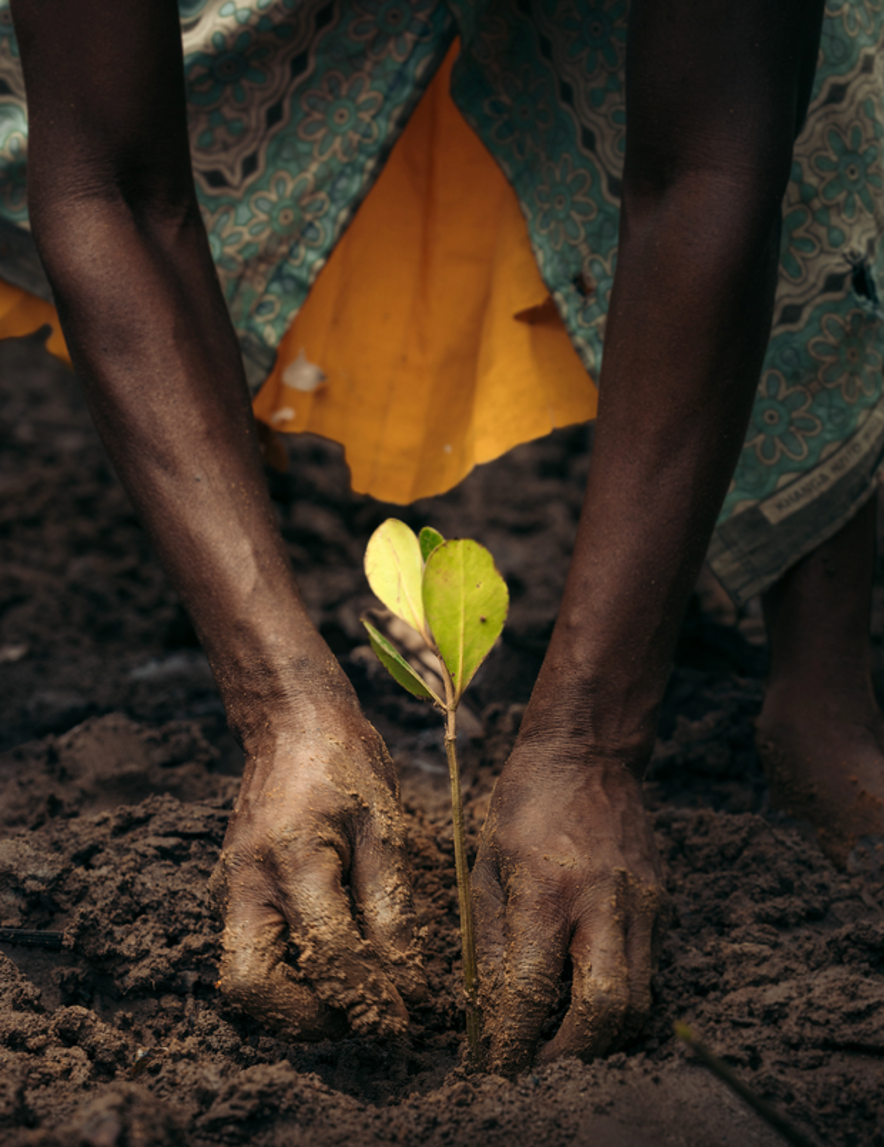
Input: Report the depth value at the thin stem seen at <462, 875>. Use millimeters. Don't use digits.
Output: Seven hundred eighteen millimetres
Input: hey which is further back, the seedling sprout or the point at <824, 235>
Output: The point at <824, 235>
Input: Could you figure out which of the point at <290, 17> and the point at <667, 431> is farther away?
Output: The point at <290, 17>
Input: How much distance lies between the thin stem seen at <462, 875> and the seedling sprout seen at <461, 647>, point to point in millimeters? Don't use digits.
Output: One hundred eight millimetres
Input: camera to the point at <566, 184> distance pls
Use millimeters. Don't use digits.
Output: One thousand thirty-two millimetres
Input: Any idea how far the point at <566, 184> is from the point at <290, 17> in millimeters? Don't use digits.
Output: Two hundred seventeen millimetres
